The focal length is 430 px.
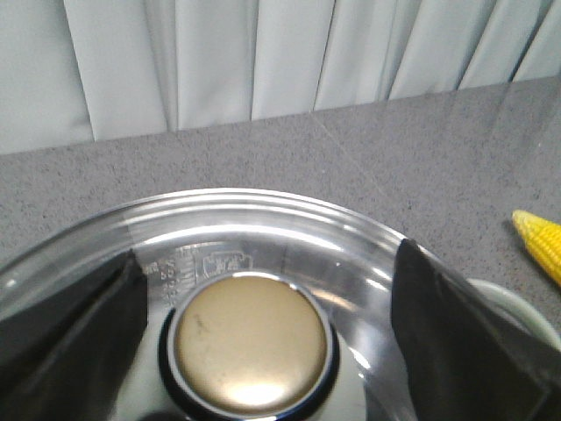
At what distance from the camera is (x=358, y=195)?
1.517 ft

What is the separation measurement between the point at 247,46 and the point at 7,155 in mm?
286

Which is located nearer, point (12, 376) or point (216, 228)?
point (12, 376)

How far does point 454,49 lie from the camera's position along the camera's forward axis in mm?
630

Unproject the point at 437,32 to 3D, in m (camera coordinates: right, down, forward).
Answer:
(0.215, -0.218, 0.594)

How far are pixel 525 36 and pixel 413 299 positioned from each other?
72.1 centimetres

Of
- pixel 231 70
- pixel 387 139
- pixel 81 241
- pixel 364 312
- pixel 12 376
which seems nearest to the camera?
pixel 12 376

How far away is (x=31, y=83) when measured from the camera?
1.386ft

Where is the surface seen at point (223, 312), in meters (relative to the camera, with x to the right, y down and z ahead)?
(-0.015, 0.032, 0.112)

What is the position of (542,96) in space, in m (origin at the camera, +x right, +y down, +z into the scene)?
(0.420, -0.152, 0.698)

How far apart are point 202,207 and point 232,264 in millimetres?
33

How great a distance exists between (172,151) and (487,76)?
0.525 m

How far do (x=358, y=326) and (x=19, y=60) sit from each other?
0.389 m

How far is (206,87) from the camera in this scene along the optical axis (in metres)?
0.509

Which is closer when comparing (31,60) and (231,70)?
(31,60)

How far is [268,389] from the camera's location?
0.325 feet

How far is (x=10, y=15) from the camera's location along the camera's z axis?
37.9 cm

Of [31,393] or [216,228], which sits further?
[216,228]

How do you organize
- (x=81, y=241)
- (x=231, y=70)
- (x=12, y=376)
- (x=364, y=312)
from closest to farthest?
(x=12, y=376) < (x=81, y=241) < (x=364, y=312) < (x=231, y=70)

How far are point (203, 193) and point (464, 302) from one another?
0.534 ft

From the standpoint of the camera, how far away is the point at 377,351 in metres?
0.213

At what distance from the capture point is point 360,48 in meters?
0.567

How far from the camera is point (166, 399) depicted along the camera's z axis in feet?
0.334
